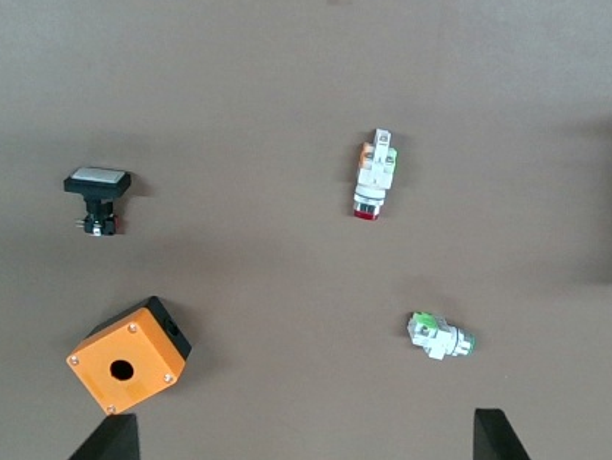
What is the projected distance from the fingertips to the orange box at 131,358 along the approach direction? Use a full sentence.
Projected onto the approach axis, the distance from the fingertips to the orange box at 131,358 comes to 34.1 centimeters.
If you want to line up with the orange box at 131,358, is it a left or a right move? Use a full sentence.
To center on the orange box at 131,358, the arm must translate left.
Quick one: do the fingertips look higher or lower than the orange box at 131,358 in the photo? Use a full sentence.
The fingertips are lower in the photo.
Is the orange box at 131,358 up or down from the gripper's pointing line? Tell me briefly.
Move the gripper down.
